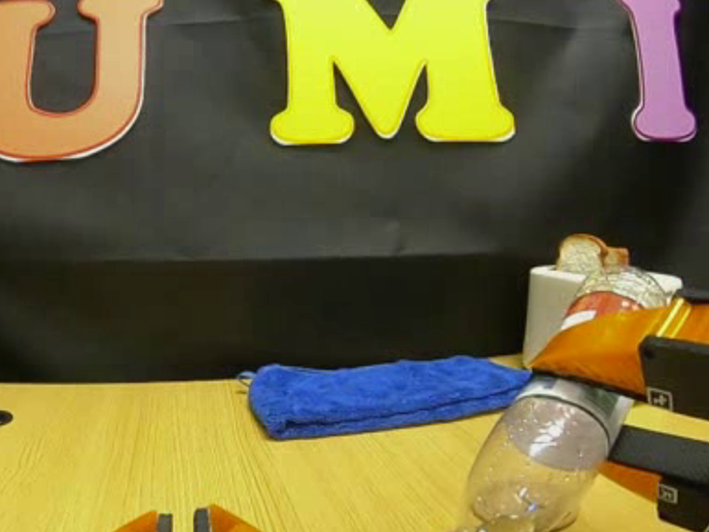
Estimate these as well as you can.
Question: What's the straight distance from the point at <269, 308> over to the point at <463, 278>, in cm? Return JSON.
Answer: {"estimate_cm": 26.5}

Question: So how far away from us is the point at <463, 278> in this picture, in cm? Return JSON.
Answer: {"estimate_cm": 79.3}

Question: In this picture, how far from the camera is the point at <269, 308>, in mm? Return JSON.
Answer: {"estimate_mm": 741}

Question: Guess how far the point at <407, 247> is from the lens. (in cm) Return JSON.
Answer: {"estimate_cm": 76.6}

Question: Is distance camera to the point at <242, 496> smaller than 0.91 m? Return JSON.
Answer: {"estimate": true}

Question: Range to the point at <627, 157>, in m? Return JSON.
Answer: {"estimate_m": 0.827}

